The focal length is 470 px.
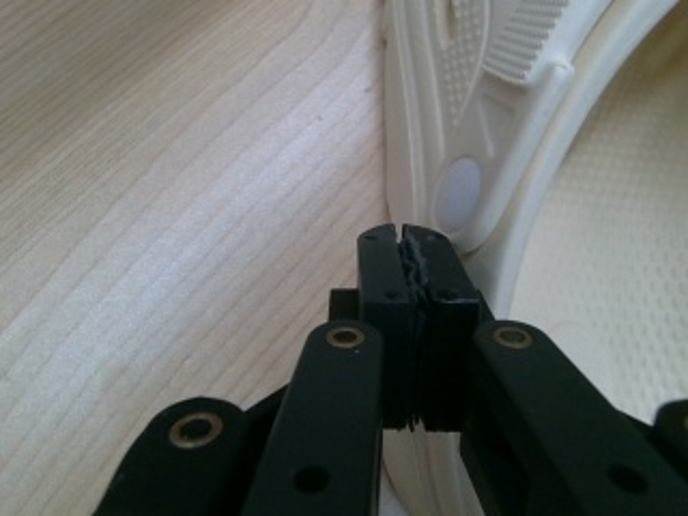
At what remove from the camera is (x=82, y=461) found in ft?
0.424

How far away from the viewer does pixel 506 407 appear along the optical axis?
2.50 inches

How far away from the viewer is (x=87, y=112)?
0.143 meters

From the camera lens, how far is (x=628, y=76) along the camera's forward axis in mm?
167

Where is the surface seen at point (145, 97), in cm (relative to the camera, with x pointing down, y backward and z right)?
(-5.0, -14.6, -6.2)

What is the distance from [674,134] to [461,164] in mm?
120

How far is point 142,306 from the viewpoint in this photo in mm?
137

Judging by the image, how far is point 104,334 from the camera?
135mm

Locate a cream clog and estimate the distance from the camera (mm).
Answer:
(650, 267), 159 mm

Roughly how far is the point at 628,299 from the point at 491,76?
105mm

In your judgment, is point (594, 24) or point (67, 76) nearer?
point (594, 24)

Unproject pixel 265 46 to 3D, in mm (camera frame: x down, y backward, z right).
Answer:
(-70, -154, -26)

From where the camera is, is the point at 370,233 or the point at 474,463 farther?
the point at 370,233

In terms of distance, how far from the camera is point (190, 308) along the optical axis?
0.139m

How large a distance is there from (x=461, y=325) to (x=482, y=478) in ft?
0.079

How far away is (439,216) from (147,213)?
0.287ft

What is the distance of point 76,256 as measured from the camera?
13.7cm

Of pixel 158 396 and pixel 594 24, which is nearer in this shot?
pixel 594 24
